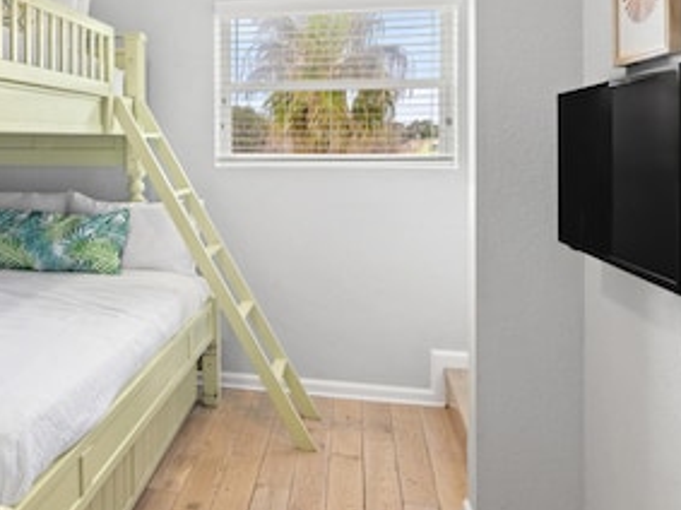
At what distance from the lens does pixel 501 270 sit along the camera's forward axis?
2.40 meters

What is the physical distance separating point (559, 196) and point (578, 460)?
81 centimetres

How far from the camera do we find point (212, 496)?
2567mm

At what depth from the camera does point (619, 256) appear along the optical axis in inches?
71.6

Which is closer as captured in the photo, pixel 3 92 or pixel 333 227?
pixel 3 92

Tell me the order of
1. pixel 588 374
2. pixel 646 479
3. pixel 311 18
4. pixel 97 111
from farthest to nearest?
pixel 311 18, pixel 97 111, pixel 588 374, pixel 646 479

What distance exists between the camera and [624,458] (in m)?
2.14

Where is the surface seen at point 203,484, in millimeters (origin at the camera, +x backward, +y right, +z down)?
(-2651, -509, 822)

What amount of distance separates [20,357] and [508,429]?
1494mm

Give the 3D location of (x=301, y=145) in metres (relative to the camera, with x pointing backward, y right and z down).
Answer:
(-3.59, -0.20, -0.55)

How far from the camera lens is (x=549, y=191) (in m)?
2.36

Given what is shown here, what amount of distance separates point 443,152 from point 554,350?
1.41 metres

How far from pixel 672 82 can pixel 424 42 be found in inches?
84.3

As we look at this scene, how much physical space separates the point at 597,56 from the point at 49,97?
5.84ft

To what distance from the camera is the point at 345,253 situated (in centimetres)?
360

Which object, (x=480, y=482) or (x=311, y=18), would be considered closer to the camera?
(x=480, y=482)

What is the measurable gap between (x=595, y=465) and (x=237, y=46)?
2355 millimetres

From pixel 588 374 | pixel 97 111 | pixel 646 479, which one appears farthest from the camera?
pixel 97 111

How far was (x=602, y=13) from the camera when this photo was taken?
85.1 inches

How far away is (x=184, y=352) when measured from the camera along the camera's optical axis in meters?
2.91

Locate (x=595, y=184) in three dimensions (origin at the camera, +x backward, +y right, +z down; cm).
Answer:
(-193, 59, -18)

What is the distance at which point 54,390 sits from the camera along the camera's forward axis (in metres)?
1.69

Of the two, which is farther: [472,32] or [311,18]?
[311,18]
